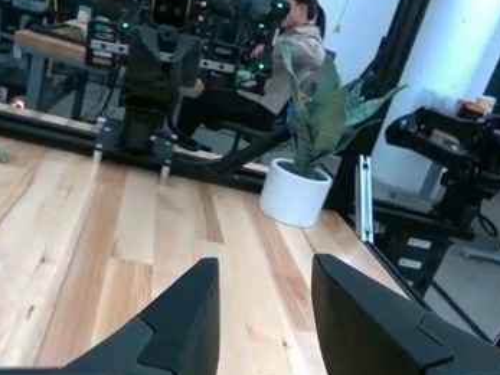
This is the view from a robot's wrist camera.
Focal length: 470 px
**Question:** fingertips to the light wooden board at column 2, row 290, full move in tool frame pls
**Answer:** That's 7.5 inches to the left, 5.8 inches down and 9.2 inches forward.

